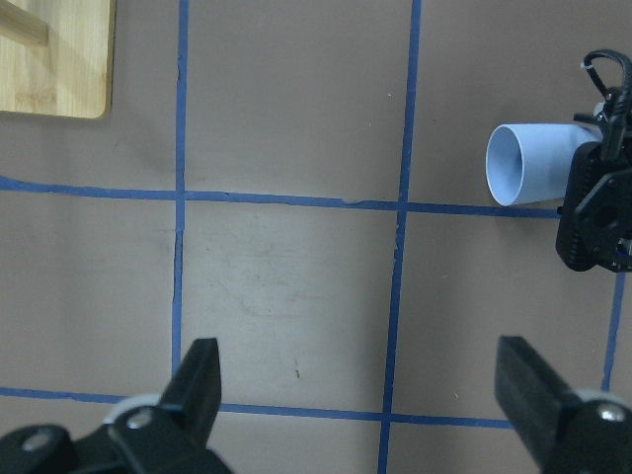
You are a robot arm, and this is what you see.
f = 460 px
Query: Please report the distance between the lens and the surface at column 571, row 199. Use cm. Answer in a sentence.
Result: The range from the camera to the surface at column 571, row 199 is 33.6 cm.
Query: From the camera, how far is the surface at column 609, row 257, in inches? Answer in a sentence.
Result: The depth of the surface at column 609, row 257 is 13.1 in.
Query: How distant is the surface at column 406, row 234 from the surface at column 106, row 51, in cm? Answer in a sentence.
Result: distance from the surface at column 106, row 51 to the surface at column 406, row 234 is roughly 34.7 cm
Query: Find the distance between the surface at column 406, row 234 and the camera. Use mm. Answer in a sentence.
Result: In this image, the depth of the surface at column 406, row 234 is roughly 474 mm.
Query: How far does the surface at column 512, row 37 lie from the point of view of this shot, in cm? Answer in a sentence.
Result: The range from the camera to the surface at column 512, row 37 is 46.6 cm.
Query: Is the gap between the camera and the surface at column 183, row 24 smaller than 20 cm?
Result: no
